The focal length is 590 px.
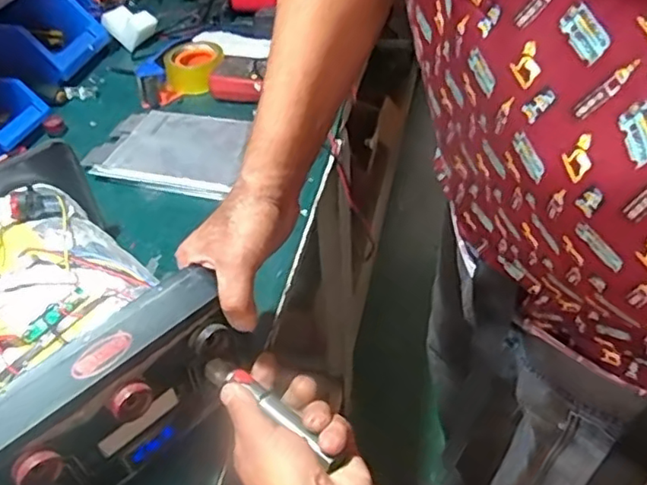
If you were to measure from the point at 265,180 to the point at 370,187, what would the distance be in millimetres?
1179

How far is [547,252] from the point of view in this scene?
0.284 metres

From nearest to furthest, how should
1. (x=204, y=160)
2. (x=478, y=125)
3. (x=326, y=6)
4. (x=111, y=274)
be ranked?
1. (x=478, y=125)
2. (x=326, y=6)
3. (x=111, y=274)
4. (x=204, y=160)

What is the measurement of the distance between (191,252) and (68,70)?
689 mm

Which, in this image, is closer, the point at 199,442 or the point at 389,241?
the point at 199,442

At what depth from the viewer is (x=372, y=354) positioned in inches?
65.94

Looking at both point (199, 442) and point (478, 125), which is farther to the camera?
point (199, 442)

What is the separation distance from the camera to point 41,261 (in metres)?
0.504

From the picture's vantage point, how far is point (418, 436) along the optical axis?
1543 millimetres

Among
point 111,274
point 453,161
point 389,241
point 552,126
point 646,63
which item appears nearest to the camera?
point 646,63

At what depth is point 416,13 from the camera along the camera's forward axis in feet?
1.034

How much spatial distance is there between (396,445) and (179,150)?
105.2 centimetres

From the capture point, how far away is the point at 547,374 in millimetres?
514

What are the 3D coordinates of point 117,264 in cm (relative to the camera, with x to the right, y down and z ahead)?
(-18.8, 2.0, 51.9)

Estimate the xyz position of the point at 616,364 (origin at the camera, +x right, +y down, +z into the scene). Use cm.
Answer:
(21.2, 8.9, 45.8)

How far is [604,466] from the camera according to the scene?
504mm

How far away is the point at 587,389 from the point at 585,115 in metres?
0.340

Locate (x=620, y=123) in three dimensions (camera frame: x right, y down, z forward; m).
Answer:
(0.094, -0.038, 0.201)

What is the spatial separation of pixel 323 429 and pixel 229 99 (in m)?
0.622

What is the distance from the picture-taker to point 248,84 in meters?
0.912

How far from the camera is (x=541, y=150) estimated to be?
229 millimetres

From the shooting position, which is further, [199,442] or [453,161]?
[199,442]

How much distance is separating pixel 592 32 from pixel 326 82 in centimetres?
25.9
